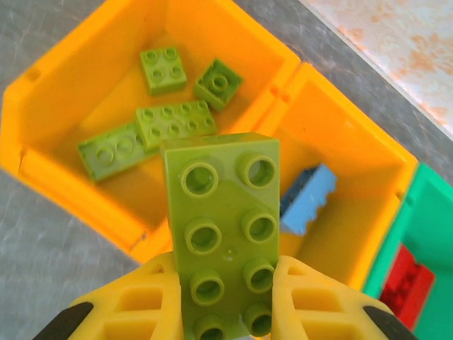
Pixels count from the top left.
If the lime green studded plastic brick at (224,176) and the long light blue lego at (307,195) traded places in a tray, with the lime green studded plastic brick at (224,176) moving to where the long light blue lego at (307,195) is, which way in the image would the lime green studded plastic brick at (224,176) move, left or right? right
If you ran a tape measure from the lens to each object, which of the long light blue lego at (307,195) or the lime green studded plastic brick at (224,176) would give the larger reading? the long light blue lego
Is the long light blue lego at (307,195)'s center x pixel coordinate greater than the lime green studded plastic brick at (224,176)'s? yes
